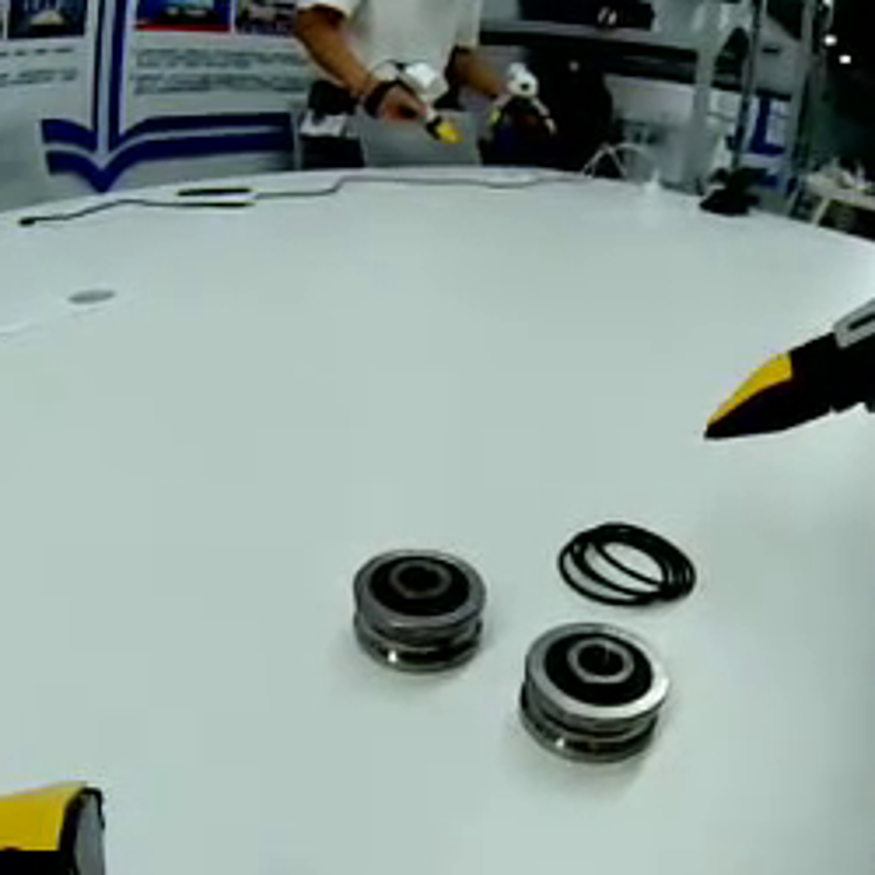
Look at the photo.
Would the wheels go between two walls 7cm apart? yes
